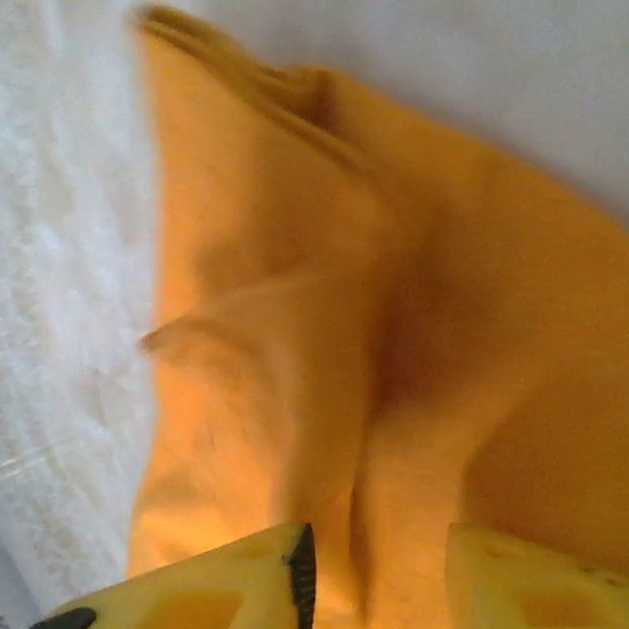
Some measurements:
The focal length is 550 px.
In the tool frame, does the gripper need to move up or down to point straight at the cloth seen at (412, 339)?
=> up
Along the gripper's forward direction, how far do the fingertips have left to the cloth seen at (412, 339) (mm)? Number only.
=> 13
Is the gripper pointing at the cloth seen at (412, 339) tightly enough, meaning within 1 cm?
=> Nope.
